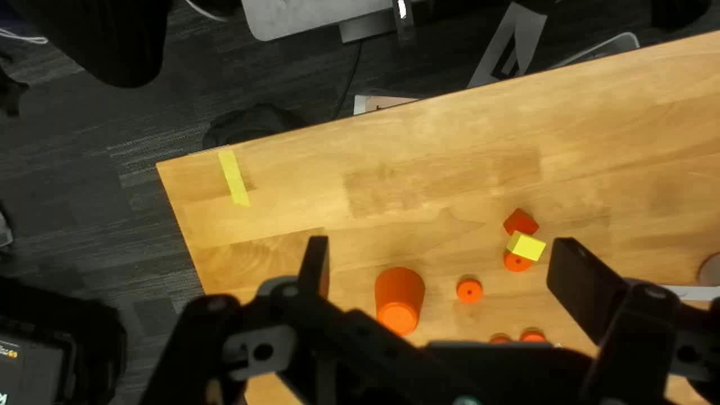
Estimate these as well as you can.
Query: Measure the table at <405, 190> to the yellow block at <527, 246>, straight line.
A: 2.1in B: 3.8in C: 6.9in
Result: C
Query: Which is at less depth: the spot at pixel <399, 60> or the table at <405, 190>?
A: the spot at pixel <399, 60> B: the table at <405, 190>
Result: B
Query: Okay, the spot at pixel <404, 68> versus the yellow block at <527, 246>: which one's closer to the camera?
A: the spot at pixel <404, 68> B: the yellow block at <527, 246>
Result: B
